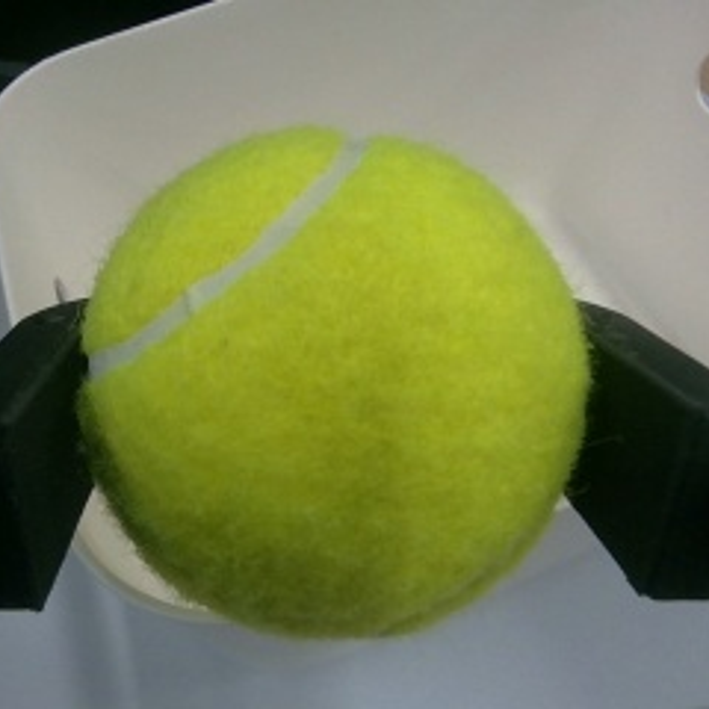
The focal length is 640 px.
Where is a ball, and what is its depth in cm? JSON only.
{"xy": [335, 391], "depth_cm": 6.9}
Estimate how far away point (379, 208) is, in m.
0.072
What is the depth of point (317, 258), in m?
0.070
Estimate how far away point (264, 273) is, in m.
0.070
